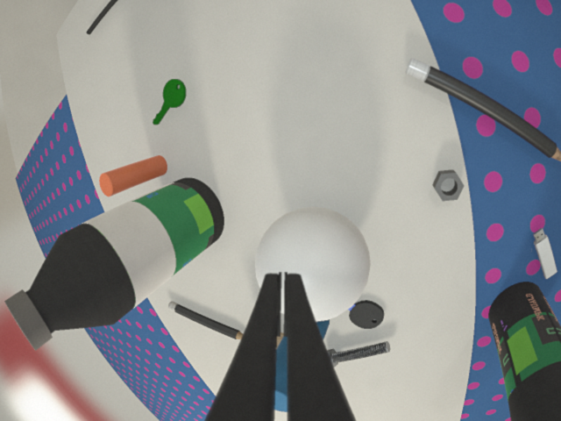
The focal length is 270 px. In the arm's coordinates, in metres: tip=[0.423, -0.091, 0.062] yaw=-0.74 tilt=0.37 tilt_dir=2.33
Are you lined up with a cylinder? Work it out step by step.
Cylinder: pixel (132, 174)
Where the gripper would land: (298, 256)
Offset right in the image ≈ -0.136 m
Offset up in the image ≈ 0.022 m
Image right, in the arm's axes = (cos(yaw), sin(yaw)) = (cos(-0.74), sin(-0.74)) = (0.738, -0.674)
Image up, in the arm's axes = (-sin(yaw), cos(yaw)) = (0.674, 0.738)
Move = offset right × image right + offset up × image up = -0.136 × (0.738, -0.674) + 0.022 × (0.674, 0.738) = (-0.086, 0.108) m
Goal = tip + move = (0.423, -0.091) + (-0.086, 0.108) = (0.337, 0.017) m
Length of the move = √((-0.086)² + 0.108²) = 0.138 m
Lined up (within 0.02 m)? 0.138 ≥ 0.02, so no
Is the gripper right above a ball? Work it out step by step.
Ball: pixel (317, 258)
Where the gripper would land: (298, 256)
Offset right in the image ≈ 0.009 m
Offset up in the image ≈ 0.000 m
Image right, in the arm's axes = (cos(yaw), sin(yaw)) = (cos(-0.74), sin(-0.74)) = (0.738, -0.674)
Image up, in the arm's axes = (-sin(yaw), cos(yaw)) = (0.674, 0.738)
Move = offset right × image right + offset up × image up = 0.009 × (0.738, -0.674) + 0.000 × (0.674, 0.738) = (0.007, -0.006) m
Goal = tip + move = (0.423, -0.091) + (0.007, -0.006) = (0.430, -0.097) m
Length of the move = √(0.007² + (-0.006)²) = 0.009 m
Lined up (within 0.02 m)? 0.009 < 0.02, so yes
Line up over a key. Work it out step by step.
Key: pixel (366, 314)
Where the gripper would land: (298, 256)
Offset right in the image ≈ 0.040 m
Offset up in the image ≈ -0.078 m
Image right, in the arm's axes = (cos(yaw), sin(yaw)) = (cos(-0.74), sin(-0.74)) = (0.738, -0.674)
Image up, in the arm's axes = (-sin(yaw), cos(yaw)) = (0.674, 0.738)
Move = offset right × image right + offset up × image up = 0.040 × (0.738, -0.674) + (-0.078) × (0.674, 0.738) = (-0.023, -0.085) m
Goal = tip + move = (0.423, -0.091) + (-0.023, -0.085) = (0.400, -0.176) m
Length of the move = √((-0.023)² + (-0.085)²) = 0.088 m
Lined up before moving (within 0.02 m)? 0.088 ≥ 0.02, so no
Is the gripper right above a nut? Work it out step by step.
Nut: pixel (454, 190)
Where the gripper would land: (298, 256)
Offset right in the image ≈ 0.077 m
Offset up in the image ≈ 0.027 m
Image right, in the arm's axes = (cos(yaw), sin(yaw)) = (cos(-0.74), sin(-0.74)) = (0.738, -0.674)
Image up, in the arm's axes = (-sin(yaw), cos(yaw)) = (0.674, 0.738)
Move = offset right × image right + offset up × image up = 0.077 × (0.738, -0.674) + 0.027 × (0.674, 0.738) = (0.075, -0.032) m
Goal = tip + move = (0.423, -0.091) + (0.075, -0.032) = (0.498, -0.123) m
Length of the move = √(0.075² + (-0.032)²) = 0.082 m
Lined up (within 0.02 m)? 0.082 ≥ 0.02, so no
